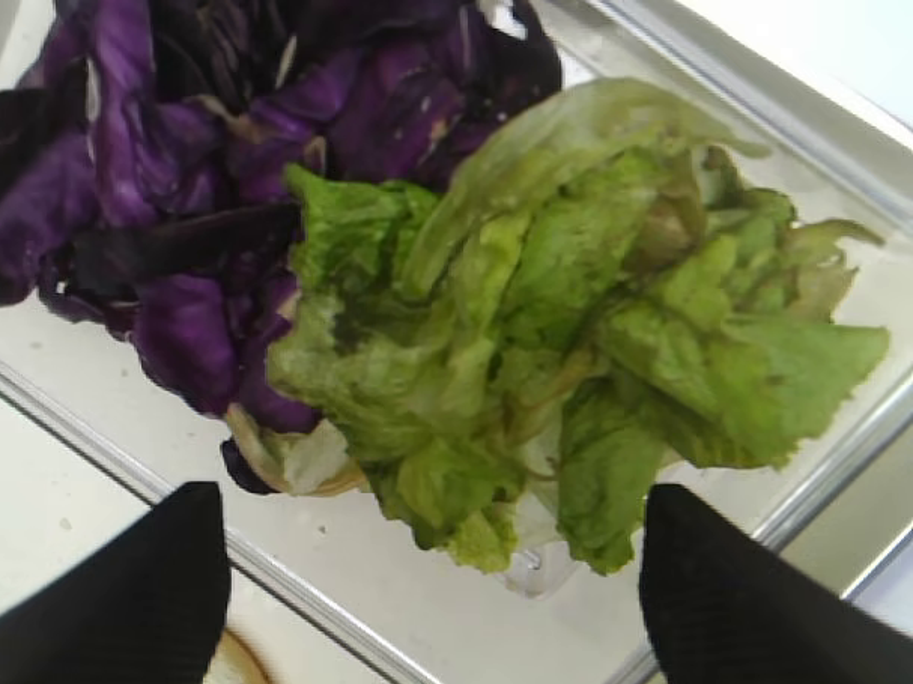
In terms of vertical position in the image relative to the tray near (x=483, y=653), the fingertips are further up.
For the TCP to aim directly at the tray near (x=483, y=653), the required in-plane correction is 1.4cm right and 8.9cm down.
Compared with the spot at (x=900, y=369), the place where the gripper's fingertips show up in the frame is lower.
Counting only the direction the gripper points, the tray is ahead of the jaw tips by 6.6cm.
